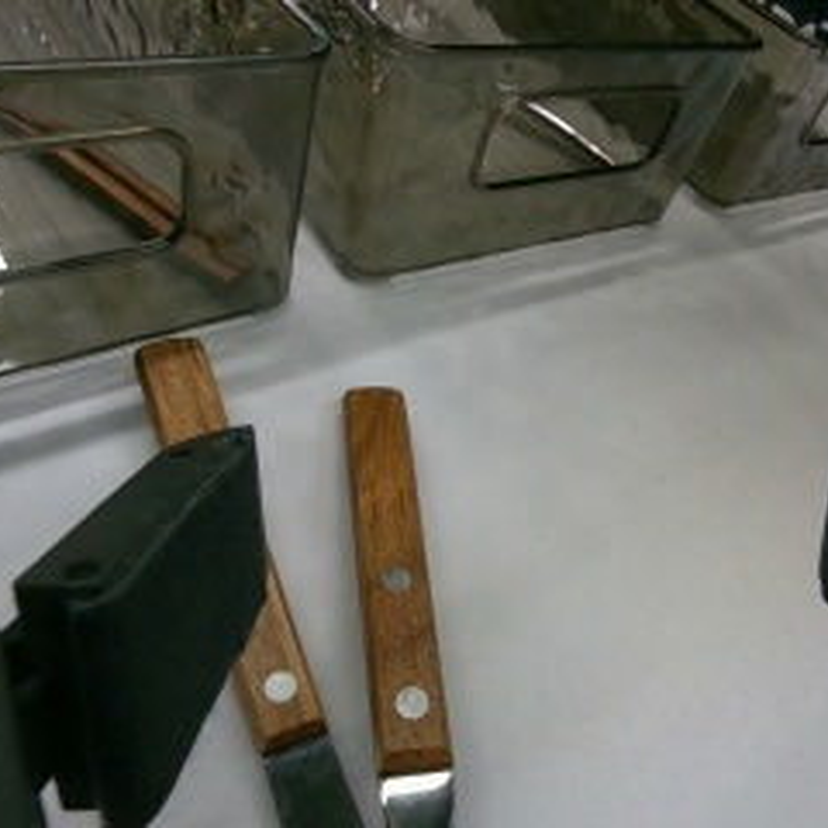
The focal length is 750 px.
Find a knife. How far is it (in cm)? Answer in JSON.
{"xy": [412, 760], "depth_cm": 12.8}
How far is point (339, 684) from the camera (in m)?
0.153
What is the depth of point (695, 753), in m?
0.164
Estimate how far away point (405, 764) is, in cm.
12.8
